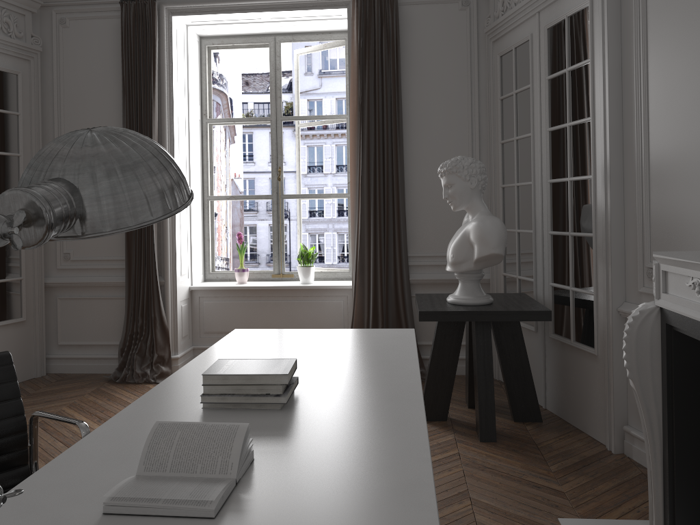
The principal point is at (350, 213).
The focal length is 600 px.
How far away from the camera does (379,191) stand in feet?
15.7

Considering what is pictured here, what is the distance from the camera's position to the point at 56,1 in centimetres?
514

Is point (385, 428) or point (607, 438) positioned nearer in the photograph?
point (385, 428)

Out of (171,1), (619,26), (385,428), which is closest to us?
(385,428)

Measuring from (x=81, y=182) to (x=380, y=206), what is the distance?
4114 mm

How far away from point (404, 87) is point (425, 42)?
15.8 inches

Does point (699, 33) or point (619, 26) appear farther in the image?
point (619, 26)

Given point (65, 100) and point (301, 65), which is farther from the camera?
point (301, 65)

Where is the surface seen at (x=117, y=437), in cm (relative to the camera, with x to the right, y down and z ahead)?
(-61, 58, 157)

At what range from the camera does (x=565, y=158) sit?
3.72m

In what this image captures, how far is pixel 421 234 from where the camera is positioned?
4.92 metres

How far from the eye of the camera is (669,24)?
9.52ft

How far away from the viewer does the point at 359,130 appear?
4.81 m

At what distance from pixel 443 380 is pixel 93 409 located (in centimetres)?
240

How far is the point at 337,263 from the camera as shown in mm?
8547

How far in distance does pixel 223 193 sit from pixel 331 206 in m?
1.53

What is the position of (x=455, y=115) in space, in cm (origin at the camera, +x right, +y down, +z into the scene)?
(86, -80, 489)

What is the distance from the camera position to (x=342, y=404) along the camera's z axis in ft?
5.96

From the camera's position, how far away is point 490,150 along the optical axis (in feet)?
15.6

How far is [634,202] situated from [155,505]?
2819 millimetres

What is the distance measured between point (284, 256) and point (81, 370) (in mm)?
1979

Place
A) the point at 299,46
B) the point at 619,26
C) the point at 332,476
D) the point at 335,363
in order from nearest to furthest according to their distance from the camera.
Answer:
the point at 332,476 → the point at 335,363 → the point at 619,26 → the point at 299,46

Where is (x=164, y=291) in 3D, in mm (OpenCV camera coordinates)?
(-1556, 655, 5066)
